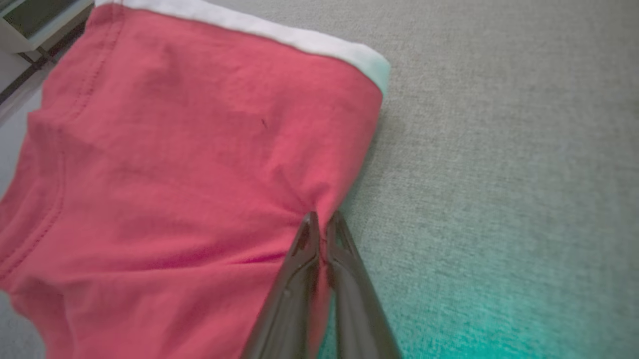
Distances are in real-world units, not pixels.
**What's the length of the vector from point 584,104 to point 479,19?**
About 7.7 centimetres.

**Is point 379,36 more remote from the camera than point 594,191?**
Yes.

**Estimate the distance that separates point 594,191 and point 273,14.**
About 23.7 centimetres.

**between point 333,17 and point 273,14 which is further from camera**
Point 273,14.

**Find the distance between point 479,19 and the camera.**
About 12.9 centimetres.

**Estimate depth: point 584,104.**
About 8.7 centimetres.

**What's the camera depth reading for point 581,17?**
About 11.5 centimetres.

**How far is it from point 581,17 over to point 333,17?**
About 14.4 centimetres.

